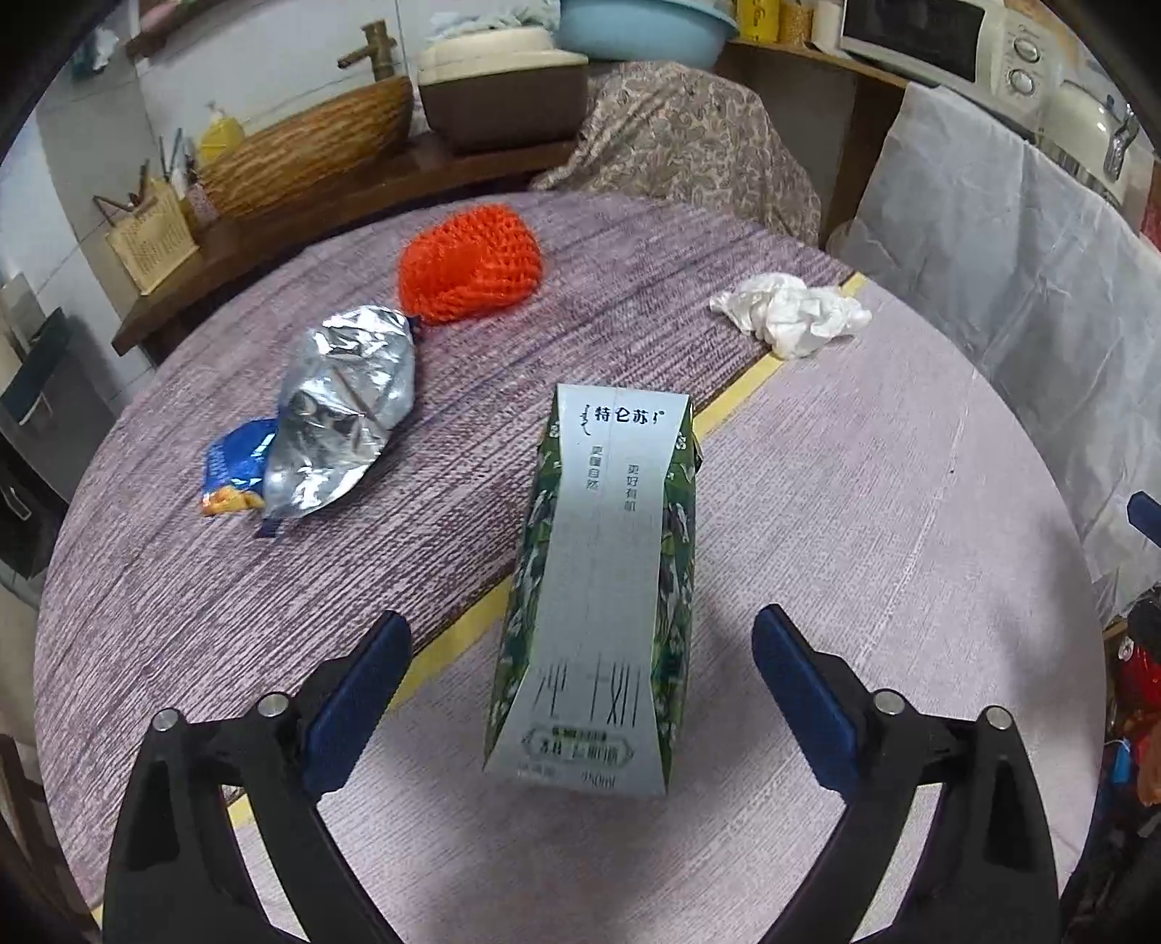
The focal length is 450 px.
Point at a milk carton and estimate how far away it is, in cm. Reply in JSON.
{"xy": [603, 581], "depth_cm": 10.8}
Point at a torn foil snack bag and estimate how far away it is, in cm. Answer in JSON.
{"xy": [334, 414], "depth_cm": 15.4}
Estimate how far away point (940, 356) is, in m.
0.231
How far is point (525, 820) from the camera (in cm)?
11.4
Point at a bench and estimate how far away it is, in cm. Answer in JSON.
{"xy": [871, 508], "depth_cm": 17.2}
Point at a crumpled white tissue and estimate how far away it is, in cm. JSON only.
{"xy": [795, 312], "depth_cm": 20.1}
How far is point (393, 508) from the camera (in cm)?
17.7
